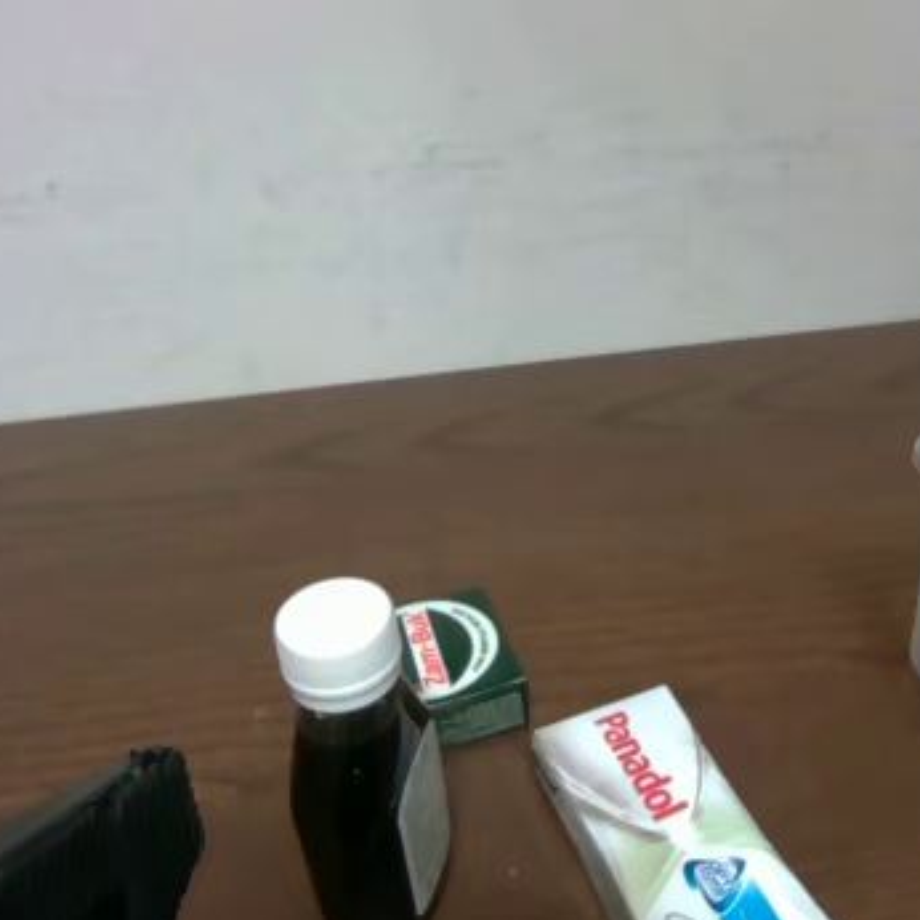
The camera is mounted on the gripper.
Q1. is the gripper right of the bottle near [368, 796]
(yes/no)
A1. yes

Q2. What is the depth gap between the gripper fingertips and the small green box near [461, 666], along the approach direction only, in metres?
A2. about 0.186 m

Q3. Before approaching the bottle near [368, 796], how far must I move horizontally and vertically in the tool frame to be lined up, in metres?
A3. left 0.054 m, then down 0.096 m

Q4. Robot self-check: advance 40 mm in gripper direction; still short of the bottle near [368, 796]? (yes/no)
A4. yes

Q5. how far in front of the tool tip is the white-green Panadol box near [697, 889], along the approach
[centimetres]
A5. about 9.0 cm

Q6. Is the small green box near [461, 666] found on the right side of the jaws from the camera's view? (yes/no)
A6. no

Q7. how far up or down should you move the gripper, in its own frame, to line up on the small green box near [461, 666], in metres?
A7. down 0.130 m

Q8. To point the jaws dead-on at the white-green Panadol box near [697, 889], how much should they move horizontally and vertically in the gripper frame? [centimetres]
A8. right 3.1 cm, then down 13.0 cm

